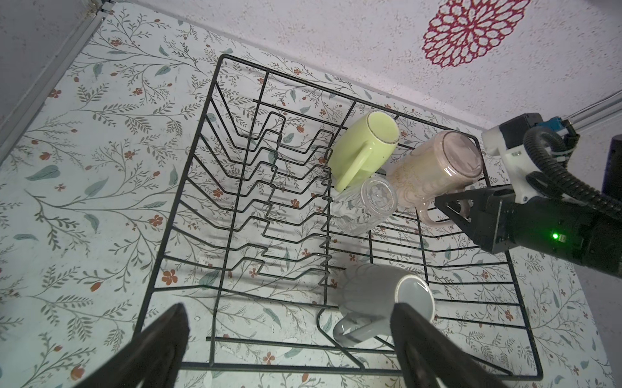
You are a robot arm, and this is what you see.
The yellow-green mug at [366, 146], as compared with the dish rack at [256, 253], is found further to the right in the image.
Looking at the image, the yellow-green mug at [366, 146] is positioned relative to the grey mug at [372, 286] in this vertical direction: up.
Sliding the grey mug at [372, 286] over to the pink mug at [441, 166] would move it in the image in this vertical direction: up.
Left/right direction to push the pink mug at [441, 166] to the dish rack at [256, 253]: left.
